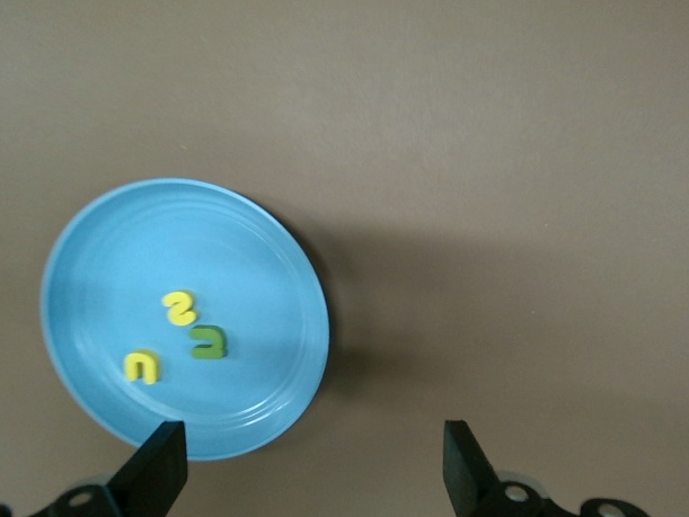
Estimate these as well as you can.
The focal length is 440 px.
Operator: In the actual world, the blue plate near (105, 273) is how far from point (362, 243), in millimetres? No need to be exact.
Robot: 181
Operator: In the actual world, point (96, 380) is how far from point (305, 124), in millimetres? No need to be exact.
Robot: 234
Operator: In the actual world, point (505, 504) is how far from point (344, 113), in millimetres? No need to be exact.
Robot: 237
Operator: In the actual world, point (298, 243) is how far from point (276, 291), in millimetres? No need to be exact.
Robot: 35
